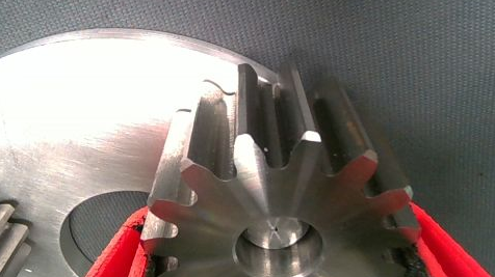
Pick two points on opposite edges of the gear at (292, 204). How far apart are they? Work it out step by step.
Physical size ≈ 4.8 cm
Endpoints: (160, 165), (414, 241)
Size in pixels = √((414 - 160)² + (241 - 165)²) = 265 px
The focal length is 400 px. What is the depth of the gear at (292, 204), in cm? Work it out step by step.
Depth = focal length × physical size / size in pixels = 400 × 4.8 / 265 = 7.2 cm
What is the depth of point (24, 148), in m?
0.102
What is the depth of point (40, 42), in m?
0.093
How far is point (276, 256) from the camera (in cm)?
7.8
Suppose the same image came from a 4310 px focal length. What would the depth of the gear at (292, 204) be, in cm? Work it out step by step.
Depth = focal length × physical size / size in pixels = 4310 × 4.8 / 265 = 78.1 cm
